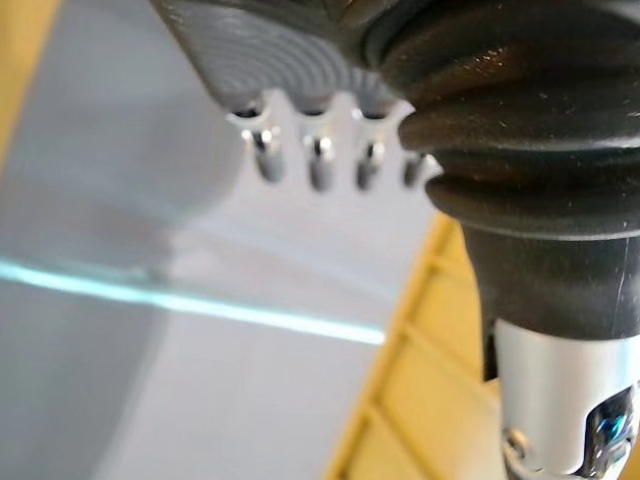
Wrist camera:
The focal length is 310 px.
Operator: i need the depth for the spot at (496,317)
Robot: 141 mm.
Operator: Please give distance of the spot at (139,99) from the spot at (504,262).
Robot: 741 mm.
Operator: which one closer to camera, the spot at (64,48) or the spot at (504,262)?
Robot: The spot at (504,262).
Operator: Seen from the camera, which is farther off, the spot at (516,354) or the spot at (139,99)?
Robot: The spot at (139,99).
